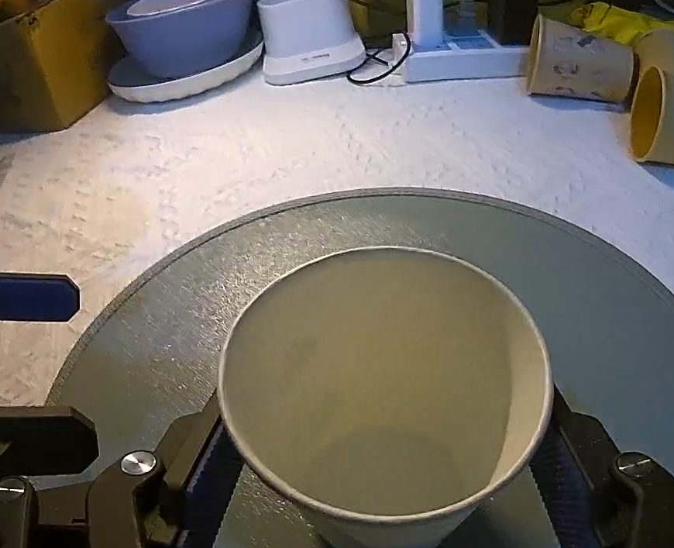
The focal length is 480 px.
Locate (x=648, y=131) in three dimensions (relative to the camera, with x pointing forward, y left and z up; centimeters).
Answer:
(27.4, -21.8, 9.9)

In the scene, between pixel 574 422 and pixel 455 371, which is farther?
pixel 455 371

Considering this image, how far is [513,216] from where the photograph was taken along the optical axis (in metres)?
0.254

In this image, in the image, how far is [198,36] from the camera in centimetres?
40.1

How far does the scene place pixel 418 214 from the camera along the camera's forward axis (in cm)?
26.6

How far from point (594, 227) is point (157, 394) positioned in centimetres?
24.4

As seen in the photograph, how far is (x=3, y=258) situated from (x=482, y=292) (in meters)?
0.336

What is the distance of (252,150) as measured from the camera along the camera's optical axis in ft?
1.138

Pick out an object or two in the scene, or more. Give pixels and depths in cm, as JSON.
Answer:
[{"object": "paper cup", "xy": [384, 403], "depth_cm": 14.3}]

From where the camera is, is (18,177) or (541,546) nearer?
(541,546)

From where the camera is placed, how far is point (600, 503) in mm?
67

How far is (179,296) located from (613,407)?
0.214 m

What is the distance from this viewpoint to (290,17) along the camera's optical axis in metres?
0.422

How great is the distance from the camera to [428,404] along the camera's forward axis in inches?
5.41

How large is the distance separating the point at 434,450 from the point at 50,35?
1.603 ft

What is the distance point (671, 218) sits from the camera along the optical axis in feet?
0.780

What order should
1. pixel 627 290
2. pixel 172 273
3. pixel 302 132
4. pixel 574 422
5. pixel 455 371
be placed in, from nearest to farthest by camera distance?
pixel 574 422, pixel 455 371, pixel 627 290, pixel 172 273, pixel 302 132

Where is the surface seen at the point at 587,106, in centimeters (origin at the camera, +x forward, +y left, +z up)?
(34.4, -20.8, 14.0)
